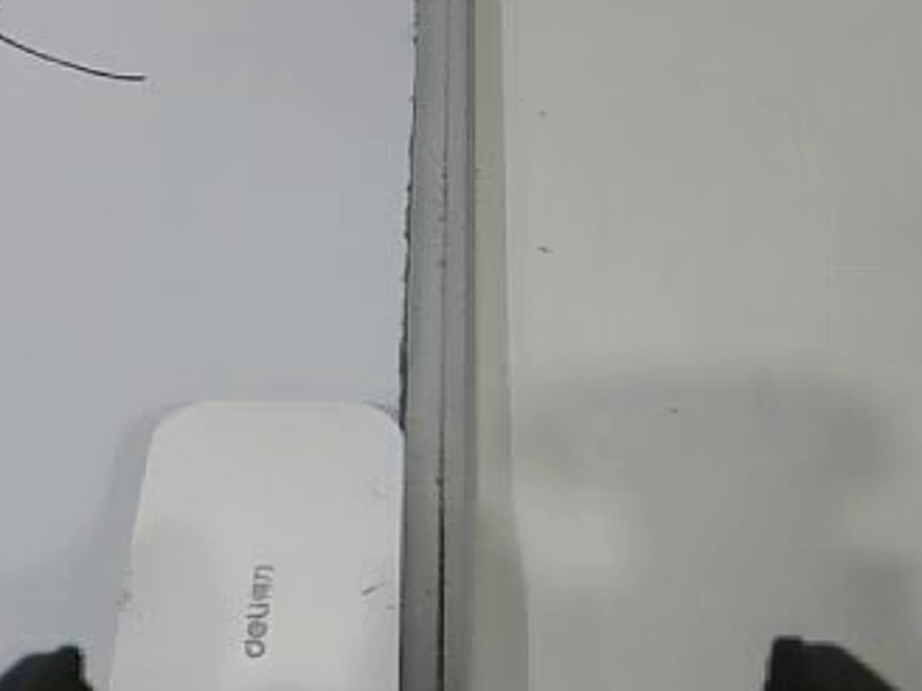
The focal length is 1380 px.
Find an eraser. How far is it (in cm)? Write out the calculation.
Position in the image: (257, 678)
Edges: (112, 675), (398, 681)
Span in pixels = √((398 − 112)² + (681 − 675)²) = 286 px
Physical span ≈ 6.1 cm
Depth = focal length × physical span ÷ span in pixels = 1380 × 6.1 ÷ 286 = 29.4 cm
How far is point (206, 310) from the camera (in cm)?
39.1
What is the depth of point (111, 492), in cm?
35.7
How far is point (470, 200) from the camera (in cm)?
42.1
